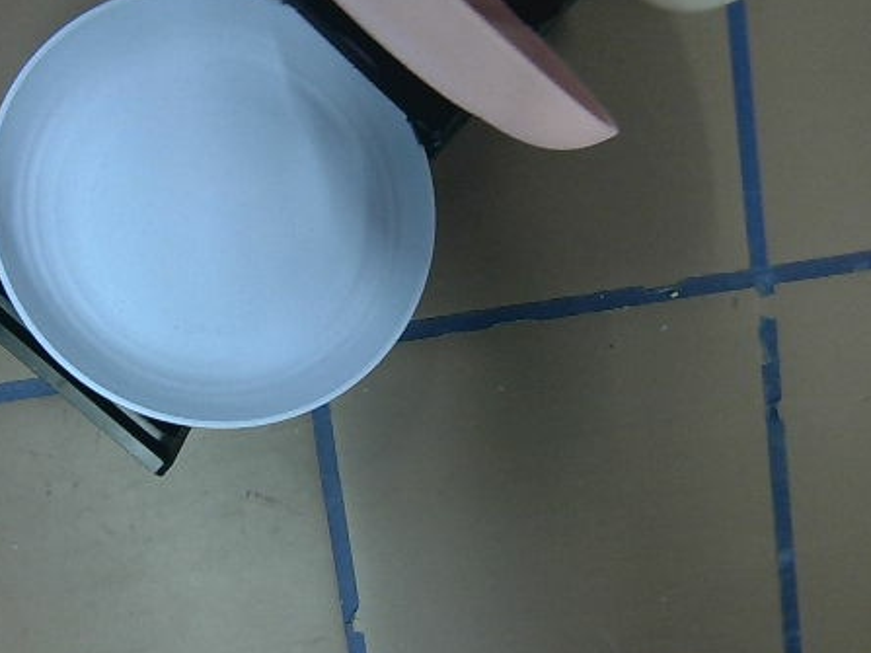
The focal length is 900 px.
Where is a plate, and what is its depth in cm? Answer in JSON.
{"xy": [211, 203], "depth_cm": 44.4}
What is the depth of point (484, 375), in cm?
48.0
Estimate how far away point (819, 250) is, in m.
0.477
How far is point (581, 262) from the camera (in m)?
0.473
